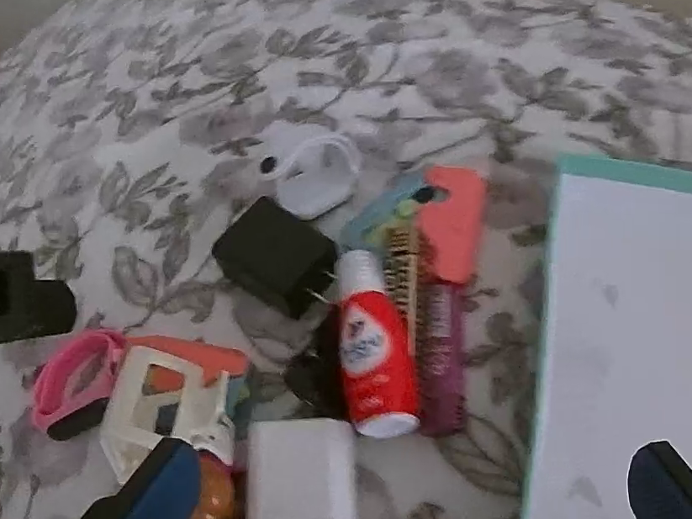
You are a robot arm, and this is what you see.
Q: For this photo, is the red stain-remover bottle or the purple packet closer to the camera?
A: red stain-remover bottle
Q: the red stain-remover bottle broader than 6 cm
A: no
